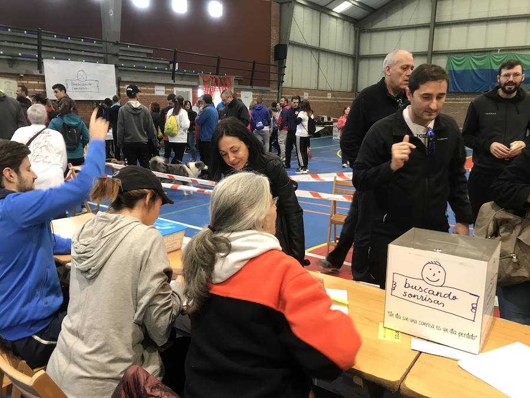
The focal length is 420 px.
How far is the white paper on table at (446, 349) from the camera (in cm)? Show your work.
Endpoints: (411, 339), (474, 355)
True span ≈ 23.5 cm
Span in pixels = √((474 - 411)² + (355 - 339)²) = 65 px
Depth = focal length × true span / span in pixels = 420 × 23.5 / 65 = 151.8 cm
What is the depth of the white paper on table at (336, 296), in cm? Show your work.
Endpoints: (326, 292), (347, 294)
True span ≈ 9.7 cm
Span in pixels = √((347 - 326)² + (294 - 292)²) = 21 px
Depth = focal length × true span / span in pixels = 420 × 9.7 / 21 = 194.0 cm
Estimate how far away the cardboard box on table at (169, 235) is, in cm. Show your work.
Endpoints: (168, 220), (168, 253)
True span ≈ 21.0 cm
Span in pixels = 253 - 220 = 33 px
Depth = focal length × true span / span in pixels = 420 × 21.0 / 33 = 267.3 cm
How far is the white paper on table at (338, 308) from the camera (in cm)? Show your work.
Endpoints: (331, 305), (348, 311)
True span ≈ 7.9 cm
Span in pixels = √((348 - 331)² + (311 - 305)²) = 18 px
Depth = focal length × true span / span in pixels = 420 × 7.9 / 18 = 184.3 cm
